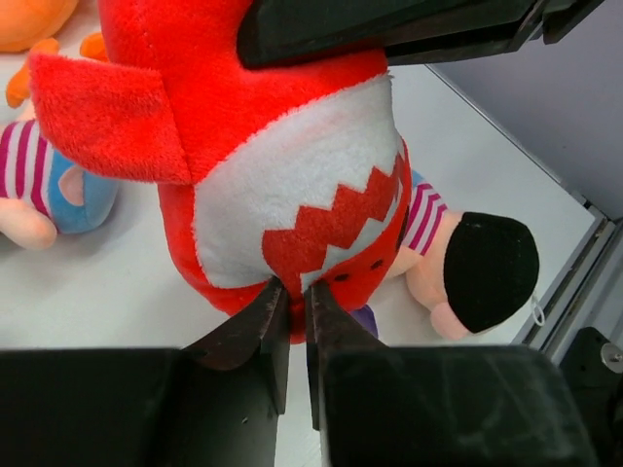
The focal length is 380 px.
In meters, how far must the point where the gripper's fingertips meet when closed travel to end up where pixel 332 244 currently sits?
0.032

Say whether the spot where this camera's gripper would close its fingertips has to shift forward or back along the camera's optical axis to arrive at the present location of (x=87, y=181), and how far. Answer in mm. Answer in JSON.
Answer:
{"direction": "forward", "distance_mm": 128}

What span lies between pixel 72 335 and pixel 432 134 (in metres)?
0.425

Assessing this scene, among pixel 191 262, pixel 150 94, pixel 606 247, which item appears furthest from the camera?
pixel 606 247

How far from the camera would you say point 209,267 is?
135 mm

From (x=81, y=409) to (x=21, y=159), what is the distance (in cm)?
30.7

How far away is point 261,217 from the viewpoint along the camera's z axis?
0.387 ft

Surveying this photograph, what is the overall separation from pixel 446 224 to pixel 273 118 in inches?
9.77

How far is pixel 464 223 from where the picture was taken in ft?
1.052

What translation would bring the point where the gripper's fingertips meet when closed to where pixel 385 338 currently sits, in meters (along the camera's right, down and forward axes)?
(0.071, 0.074, 0.198)

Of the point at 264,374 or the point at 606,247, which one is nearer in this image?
the point at 264,374

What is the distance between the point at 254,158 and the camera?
112 millimetres

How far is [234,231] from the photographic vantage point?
122 mm

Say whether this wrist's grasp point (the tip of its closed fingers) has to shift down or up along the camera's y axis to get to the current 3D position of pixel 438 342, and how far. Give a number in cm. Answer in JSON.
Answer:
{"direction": "down", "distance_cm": 8.1}

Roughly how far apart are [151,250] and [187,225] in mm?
228

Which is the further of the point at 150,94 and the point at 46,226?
the point at 46,226

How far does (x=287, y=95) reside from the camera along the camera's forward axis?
110mm

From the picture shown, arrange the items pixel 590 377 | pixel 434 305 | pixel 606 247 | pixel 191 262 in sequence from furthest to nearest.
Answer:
pixel 606 247 > pixel 590 377 > pixel 434 305 > pixel 191 262

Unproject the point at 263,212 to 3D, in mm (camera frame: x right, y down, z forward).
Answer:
(-16, -8, 117)

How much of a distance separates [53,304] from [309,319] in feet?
0.940

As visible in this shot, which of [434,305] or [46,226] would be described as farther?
[434,305]

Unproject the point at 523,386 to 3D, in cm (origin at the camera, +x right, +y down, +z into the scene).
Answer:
(1.7, 1.2, 3.1)

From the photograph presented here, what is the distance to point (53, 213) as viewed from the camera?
0.268m

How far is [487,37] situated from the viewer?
0.114 meters

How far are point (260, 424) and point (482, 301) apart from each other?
0.886ft

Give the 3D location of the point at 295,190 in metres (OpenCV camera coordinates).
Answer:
(-0.006, -0.015, 0.115)

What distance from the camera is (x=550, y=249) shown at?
43.4 cm
